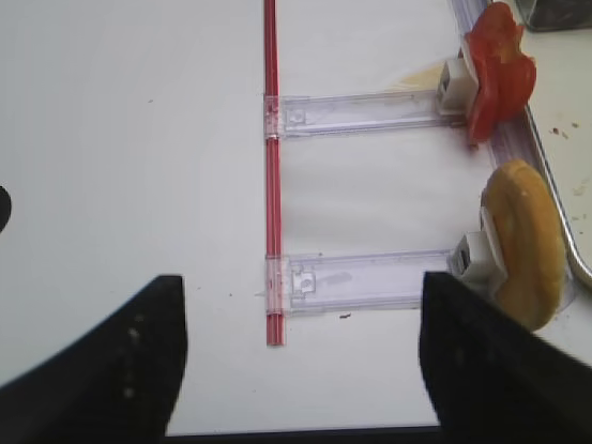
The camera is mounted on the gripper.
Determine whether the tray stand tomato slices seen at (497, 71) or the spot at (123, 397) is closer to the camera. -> spot at (123, 397)
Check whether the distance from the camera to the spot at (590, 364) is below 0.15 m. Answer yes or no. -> No
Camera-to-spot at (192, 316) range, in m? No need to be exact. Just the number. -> 0.34
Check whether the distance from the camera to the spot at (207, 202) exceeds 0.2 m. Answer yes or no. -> Yes
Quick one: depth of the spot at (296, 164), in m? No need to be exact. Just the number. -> 0.39
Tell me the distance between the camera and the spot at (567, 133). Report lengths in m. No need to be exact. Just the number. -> 0.38
